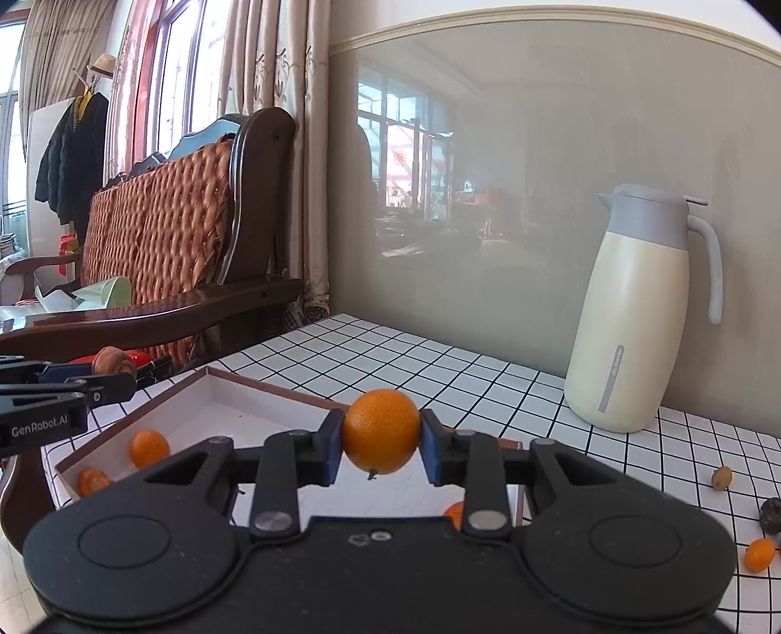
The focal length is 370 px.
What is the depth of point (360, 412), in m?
0.130
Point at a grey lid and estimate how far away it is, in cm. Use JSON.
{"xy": [648, 192], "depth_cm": 28.0}
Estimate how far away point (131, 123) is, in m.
1.369
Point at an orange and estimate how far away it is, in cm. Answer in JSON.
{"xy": [380, 432], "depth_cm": 12.4}
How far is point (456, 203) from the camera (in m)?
0.558
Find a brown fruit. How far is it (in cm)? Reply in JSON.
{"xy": [113, 360], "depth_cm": 19.5}
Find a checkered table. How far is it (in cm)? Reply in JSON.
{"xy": [439, 360], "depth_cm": 53.0}
